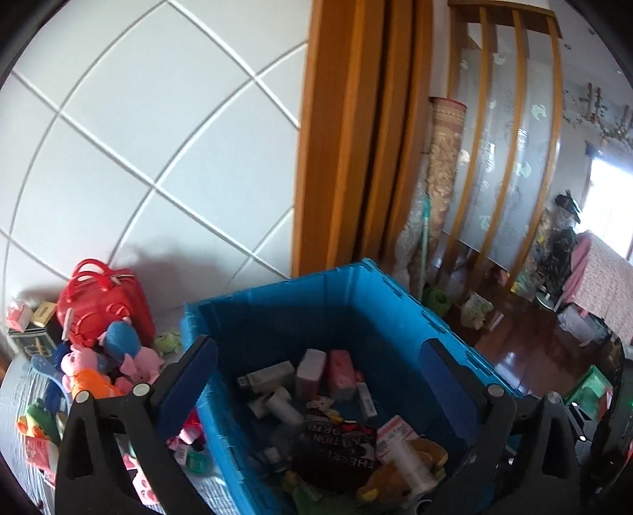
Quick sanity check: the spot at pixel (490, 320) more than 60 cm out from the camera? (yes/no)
yes
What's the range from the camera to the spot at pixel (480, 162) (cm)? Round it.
100 cm
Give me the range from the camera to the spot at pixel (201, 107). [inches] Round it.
20 in
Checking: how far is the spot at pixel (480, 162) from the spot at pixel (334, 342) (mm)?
1193 mm
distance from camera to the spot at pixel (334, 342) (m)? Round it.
0.63 m
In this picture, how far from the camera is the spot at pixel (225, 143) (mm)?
611 mm
